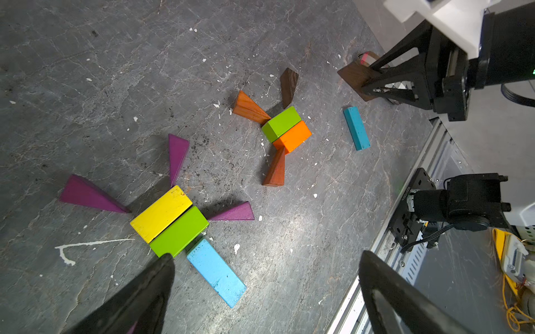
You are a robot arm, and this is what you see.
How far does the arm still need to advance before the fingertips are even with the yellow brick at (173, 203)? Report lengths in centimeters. 11.2 centimeters
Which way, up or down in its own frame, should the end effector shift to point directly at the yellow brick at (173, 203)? Down
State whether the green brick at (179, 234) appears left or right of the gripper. Left
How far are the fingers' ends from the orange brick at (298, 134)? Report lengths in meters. 0.243 meters
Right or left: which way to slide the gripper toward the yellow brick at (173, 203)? Left
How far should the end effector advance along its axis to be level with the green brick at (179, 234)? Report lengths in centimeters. 9.4 centimeters
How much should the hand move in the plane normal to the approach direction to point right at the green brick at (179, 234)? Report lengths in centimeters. 10.1 centimeters to the left, 8.2 centimeters down
